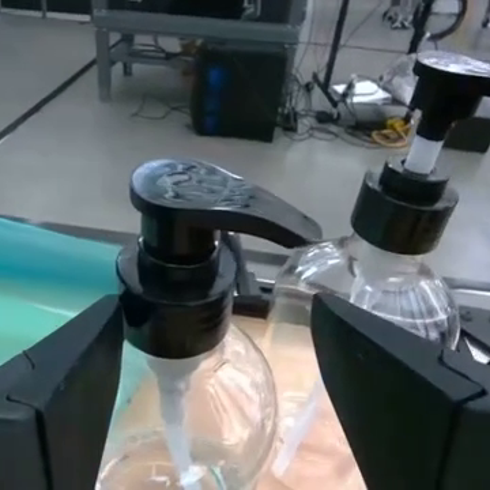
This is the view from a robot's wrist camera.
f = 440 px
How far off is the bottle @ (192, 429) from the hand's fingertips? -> about 3.5cm
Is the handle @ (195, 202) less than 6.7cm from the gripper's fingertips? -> yes
